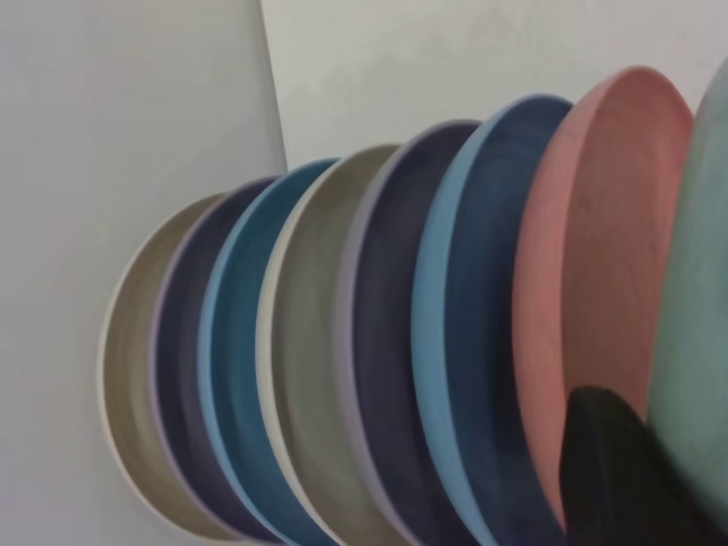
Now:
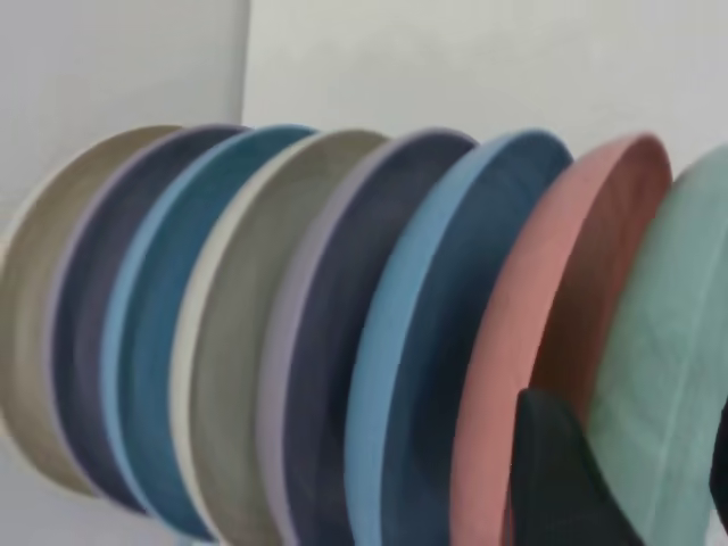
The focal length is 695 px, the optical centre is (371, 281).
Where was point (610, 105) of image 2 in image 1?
[618, 37]
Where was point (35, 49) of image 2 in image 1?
[85, 146]
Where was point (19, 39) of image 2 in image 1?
[69, 142]
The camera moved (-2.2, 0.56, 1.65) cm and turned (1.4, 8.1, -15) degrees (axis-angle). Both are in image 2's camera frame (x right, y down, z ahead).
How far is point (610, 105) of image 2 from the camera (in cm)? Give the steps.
In image 1: (618, 37)
Lens distortion: small
Corrected for the turn = (618, 37) rotated by (-1.4, -8.1, 15) degrees = (561, 122)
Disparity in x = 561 - 610 = -49 px
Pixels from centre = 561 - 371 = 190 px
Depth = (focal length × move right - pixels from centre × move ahead) / disparity = (695 × (-2.2) - 190 × 1.65) / (-49) = (-1529 - 313.5) / (-49) = -1842.5 / (-49) = 37.6 cm
